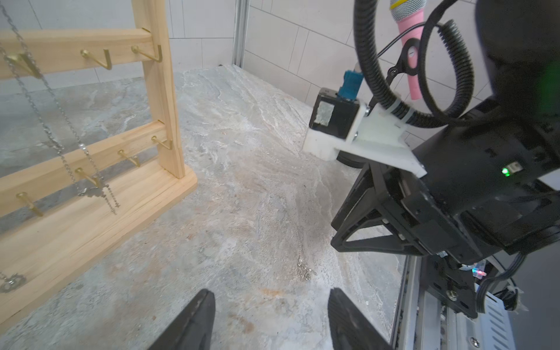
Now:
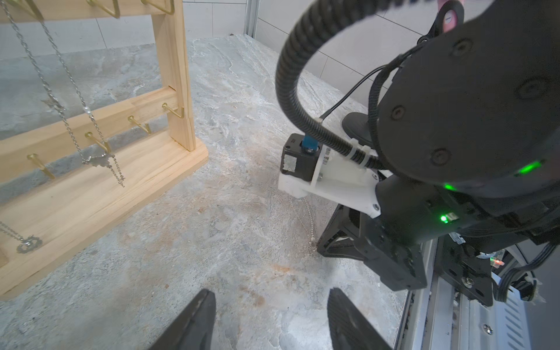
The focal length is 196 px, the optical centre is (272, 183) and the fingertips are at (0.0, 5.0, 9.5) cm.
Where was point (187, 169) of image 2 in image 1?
[177, 196]
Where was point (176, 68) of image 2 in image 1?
[164, 104]
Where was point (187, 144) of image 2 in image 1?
[177, 172]
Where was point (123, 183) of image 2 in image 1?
[116, 211]
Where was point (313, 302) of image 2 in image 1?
[302, 325]
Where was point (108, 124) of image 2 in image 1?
[99, 158]
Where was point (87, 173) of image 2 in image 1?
[76, 205]
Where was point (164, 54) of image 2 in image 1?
[154, 92]
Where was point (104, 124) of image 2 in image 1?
[96, 158]
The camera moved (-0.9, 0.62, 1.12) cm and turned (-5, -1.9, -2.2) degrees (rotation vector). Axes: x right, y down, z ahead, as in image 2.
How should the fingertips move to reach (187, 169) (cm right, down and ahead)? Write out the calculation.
Same point in image 1: (177, 196)
Lens distortion: small
With the camera's turn undone = (177, 196) rotated by (5, 1.9, 2.2) degrees = (185, 175)
Disparity in y = 175 - 169 = 6 px, too small to triangulate
Estimated depth: about 27.0 cm
Right of the camera = (x - centre x) * depth / focal length = (187 - 272) * 27.0 / 196 = -11.7 cm
Down from the camera = (y - centre y) * depth / focal length = (169 - 183) * 27.0 / 196 = -1.9 cm
From the fingertips = (right, down, depth) - fingertips = (-11.7, -1.9, 27.0) - (0.0, 5.0, 9.5) = (-11.7, -6.9, 17.5) cm
Would closing now pinch that exact spot? no
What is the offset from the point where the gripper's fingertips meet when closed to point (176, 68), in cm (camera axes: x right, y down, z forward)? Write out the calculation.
Same point in image 1: (164, 104)
Lens distortion: small, but non-square pixels can throw off triangulation
Estimated depth: about 21.4 cm
Right of the camera: about -10.5 cm
Down from the camera: about -11.8 cm
From the fingertips = (right, down, depth) - fingertips = (-10.5, -11.8, 21.4) - (0.0, 5.0, 9.5) = (-10.5, -16.8, 11.9) cm
Would closing now pinch that exact spot? no
